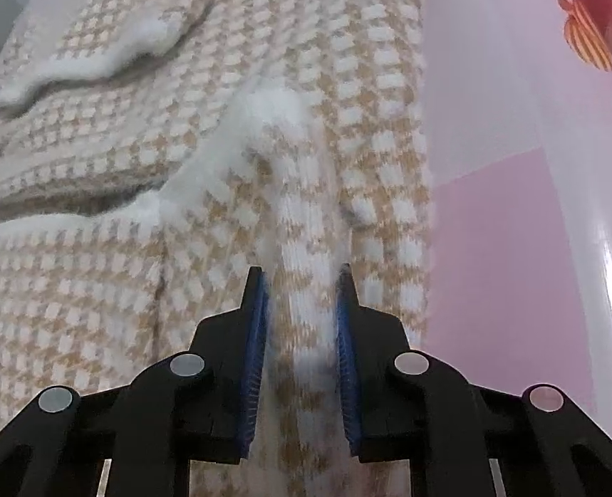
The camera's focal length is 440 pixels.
Question: Work out which of the surface at 332,443 and the surface at 250,80 is closer to the camera.
Answer: It's the surface at 332,443.

Question: How far is it from the surface at 320,420 over to the surface at 47,149?
Answer: Approximately 19.8 cm.

Question: What is the distance between the camera and the surface at 102,182?
Answer: I'd say 16.7 cm.

